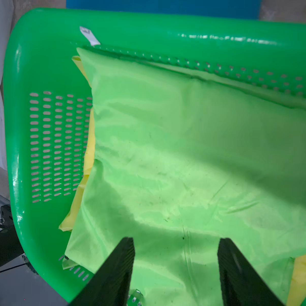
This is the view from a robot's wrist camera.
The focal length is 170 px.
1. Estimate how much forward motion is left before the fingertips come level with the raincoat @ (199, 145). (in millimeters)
About 64mm
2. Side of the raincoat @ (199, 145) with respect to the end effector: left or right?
Right
